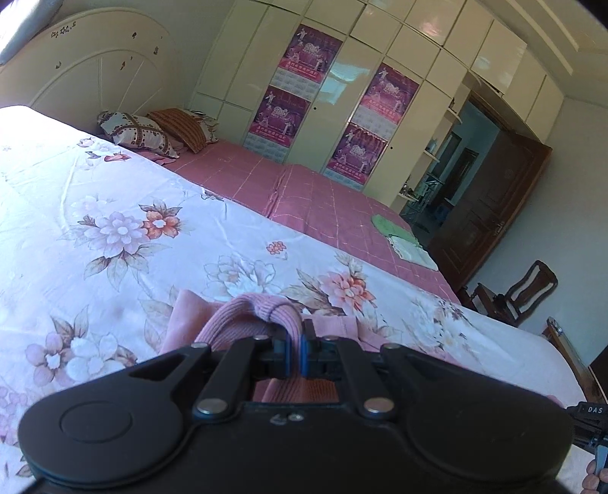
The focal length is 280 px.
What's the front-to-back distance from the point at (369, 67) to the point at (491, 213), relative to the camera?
It's 0.67 m farther away.
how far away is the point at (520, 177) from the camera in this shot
2.22 m.
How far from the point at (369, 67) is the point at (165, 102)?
The distance is about 1.63 m.
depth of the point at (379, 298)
Maybe 0.43 m.
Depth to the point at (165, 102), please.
I'd estimate 1.58 m.
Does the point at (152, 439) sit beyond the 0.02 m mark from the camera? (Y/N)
Y
